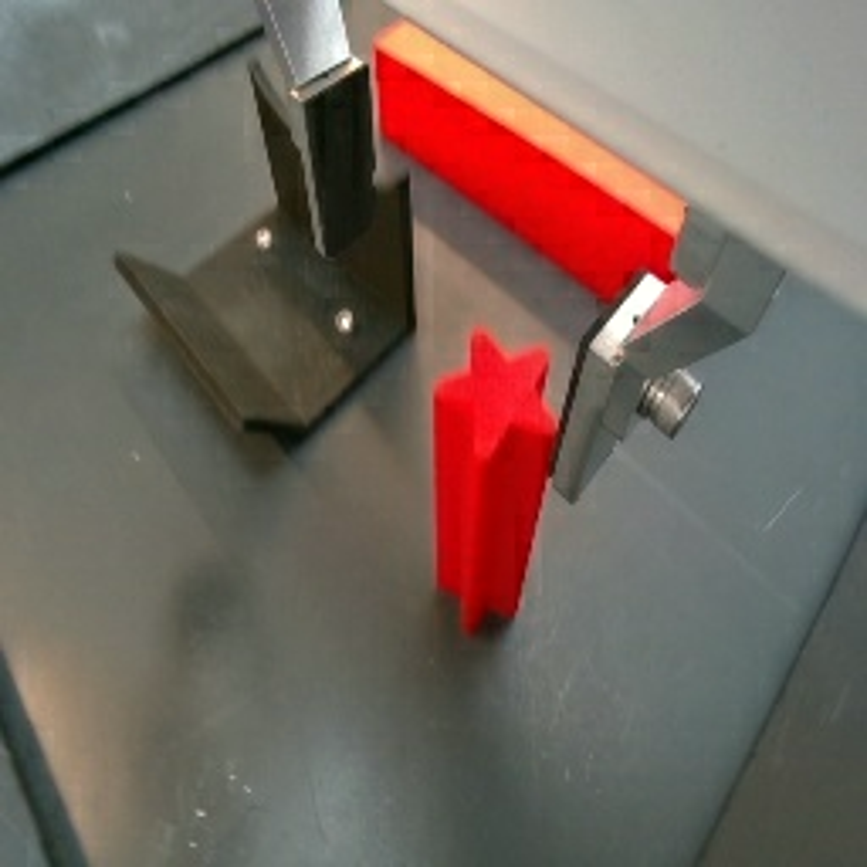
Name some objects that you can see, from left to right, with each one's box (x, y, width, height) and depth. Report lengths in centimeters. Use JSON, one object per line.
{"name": "black metal bracket", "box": [115, 64, 302, 373], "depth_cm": 28.8}
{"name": "red rectangular block", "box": [376, 24, 308, 277], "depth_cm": 27.5}
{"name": "red star-shaped prism", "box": [434, 332, 121, 301], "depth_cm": 14.1}

